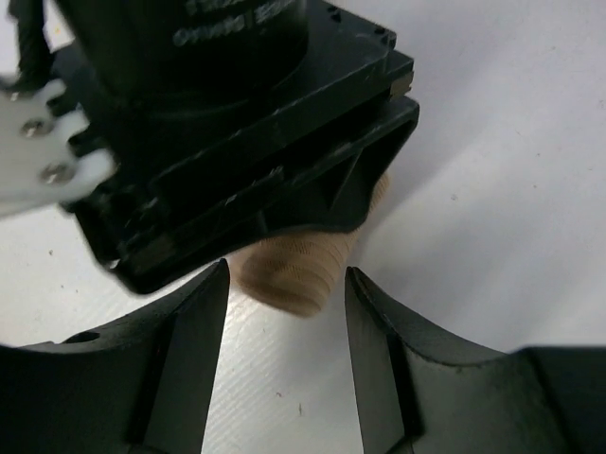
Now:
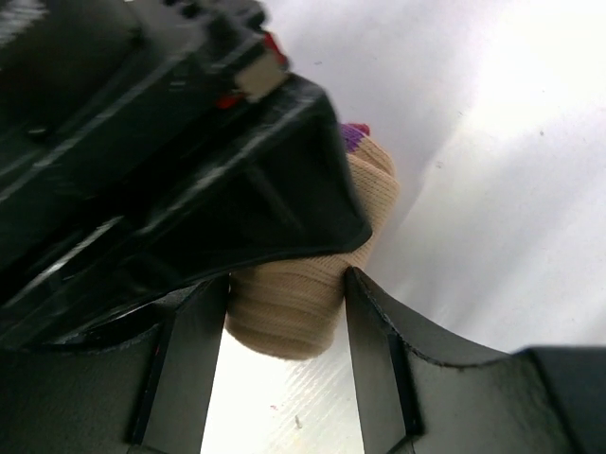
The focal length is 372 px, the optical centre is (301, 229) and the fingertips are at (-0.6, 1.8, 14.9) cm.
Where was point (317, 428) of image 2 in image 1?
[319, 417]
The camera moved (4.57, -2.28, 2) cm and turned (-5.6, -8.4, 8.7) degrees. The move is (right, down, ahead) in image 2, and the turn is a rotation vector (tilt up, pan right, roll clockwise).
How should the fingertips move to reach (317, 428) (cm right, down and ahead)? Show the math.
Same point in image 1: (319, 417)
Lens distortion: small
Without the rotation = (319, 417) rotated by (5.6, 8.4, -8.7) degrees = (398, 368)
Shift in x = 398 - 317 = 81 px
Pixels from centre = 398 - 301 = 97 px
Depth = (focal length * move right - pixels from centre * move ahead) / shift = (372 * 4.57 - 97 * 2) / 81 = (1700.04 - 194) / 81 = 1506.04 / 81 = 18.6 cm
Right of the camera = (x - centre x) * depth / focal length = (317 - 301) * 18.6 / 372 = 0.8 cm
Down from the camera = (y - centre y) * depth / focal length = (428 - 229) * 18.6 / 372 = 10.0 cm
From the fingertips = (right, down, depth) - fingertips = (0.8, 10.0, 18.6) - (-0.6, 1.8, 14.9) = (1.4, 8.2, 3.7) cm
Between the fingers? no
